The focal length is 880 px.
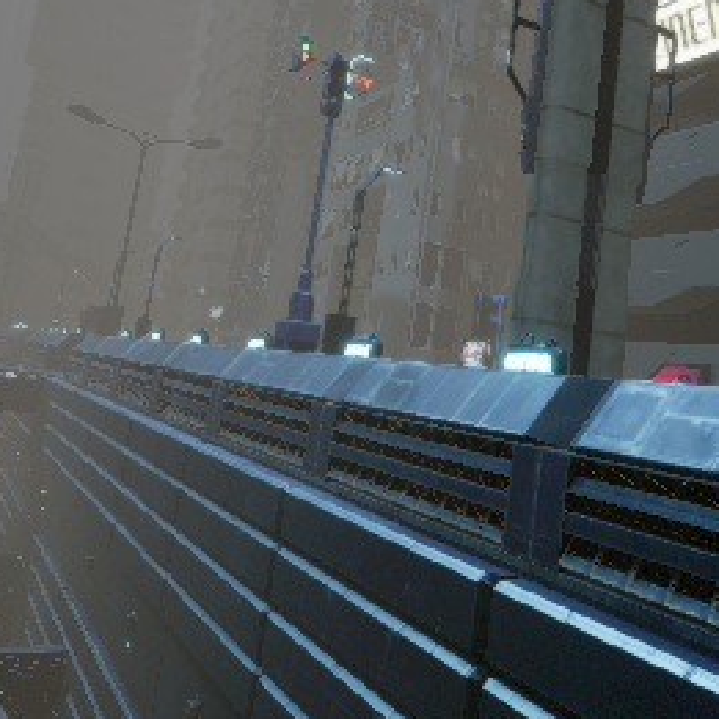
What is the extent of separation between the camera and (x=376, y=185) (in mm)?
48018

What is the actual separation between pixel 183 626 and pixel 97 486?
36.0 ft

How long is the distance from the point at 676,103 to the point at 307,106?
3710 cm

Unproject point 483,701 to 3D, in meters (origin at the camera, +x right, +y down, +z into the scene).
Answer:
(1.30, 3.31, 9.20)

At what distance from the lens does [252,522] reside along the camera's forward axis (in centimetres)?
1657

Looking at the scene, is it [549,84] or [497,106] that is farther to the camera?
[497,106]

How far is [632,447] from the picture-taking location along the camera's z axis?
27.5ft

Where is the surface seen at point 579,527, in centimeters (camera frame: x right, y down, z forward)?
(221, 161, 879)

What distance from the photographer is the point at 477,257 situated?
151ft

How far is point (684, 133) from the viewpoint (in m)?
23.1

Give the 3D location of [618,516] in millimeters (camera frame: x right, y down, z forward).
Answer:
(2556, 1484, 8608)

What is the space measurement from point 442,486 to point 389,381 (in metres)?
2.84

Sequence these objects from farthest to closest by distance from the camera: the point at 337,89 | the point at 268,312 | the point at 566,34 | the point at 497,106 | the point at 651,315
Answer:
the point at 268,312 > the point at 497,106 > the point at 651,315 > the point at 337,89 > the point at 566,34

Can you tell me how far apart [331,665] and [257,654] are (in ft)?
9.08

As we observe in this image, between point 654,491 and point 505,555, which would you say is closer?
point 654,491

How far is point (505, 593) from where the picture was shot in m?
9.06

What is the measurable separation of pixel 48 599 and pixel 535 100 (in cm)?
2643

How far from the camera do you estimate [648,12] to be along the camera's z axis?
48.1 ft

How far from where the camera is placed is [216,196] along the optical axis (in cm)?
7795

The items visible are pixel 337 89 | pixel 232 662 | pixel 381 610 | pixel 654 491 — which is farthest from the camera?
pixel 337 89

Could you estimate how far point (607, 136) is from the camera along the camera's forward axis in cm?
1418

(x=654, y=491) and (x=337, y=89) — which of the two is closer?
(x=654, y=491)

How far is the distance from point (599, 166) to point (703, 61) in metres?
10.6
